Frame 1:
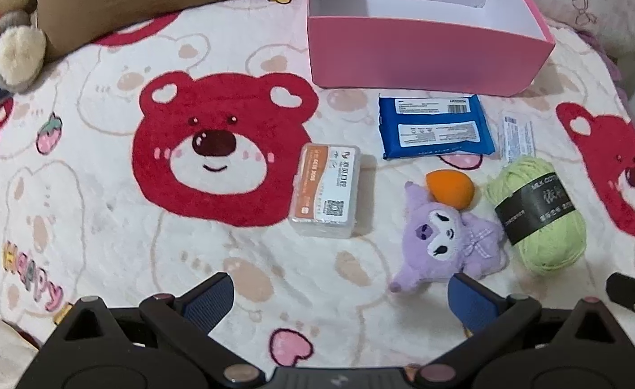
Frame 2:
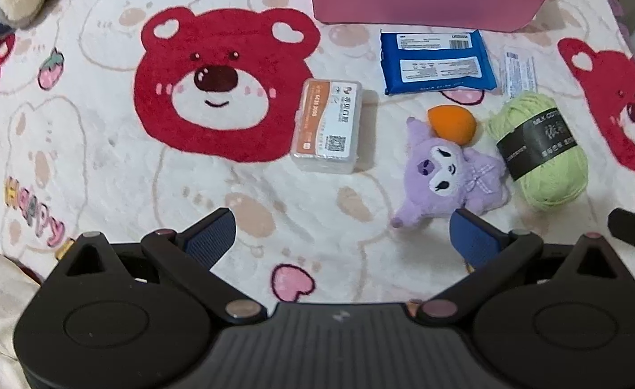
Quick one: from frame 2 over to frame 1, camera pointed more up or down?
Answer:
up
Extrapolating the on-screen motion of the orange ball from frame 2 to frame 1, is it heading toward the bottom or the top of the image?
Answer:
the bottom
